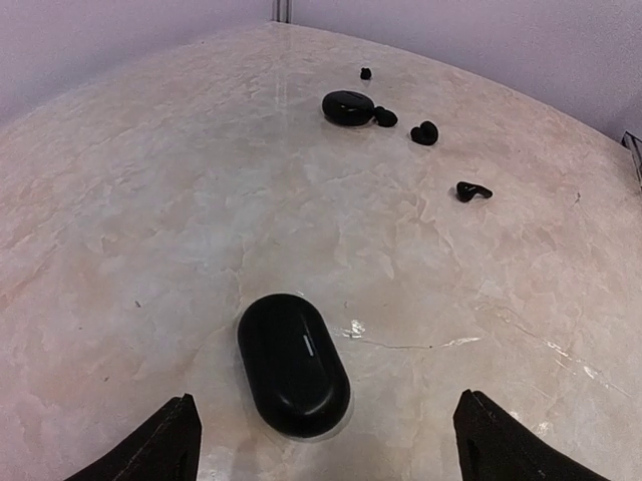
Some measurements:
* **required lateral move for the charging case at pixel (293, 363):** Left
